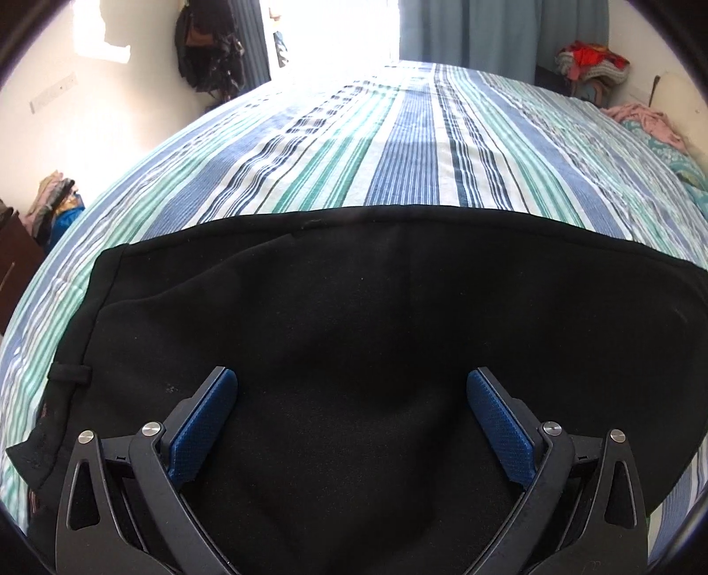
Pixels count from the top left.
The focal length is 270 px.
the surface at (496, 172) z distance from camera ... 213 mm
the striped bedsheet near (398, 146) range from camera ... 245 mm
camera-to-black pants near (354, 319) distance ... 121 mm
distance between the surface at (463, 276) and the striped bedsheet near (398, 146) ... 180 mm
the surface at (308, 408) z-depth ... 102 mm
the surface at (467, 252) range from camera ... 137 mm
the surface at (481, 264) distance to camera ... 133 mm
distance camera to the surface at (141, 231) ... 202 mm
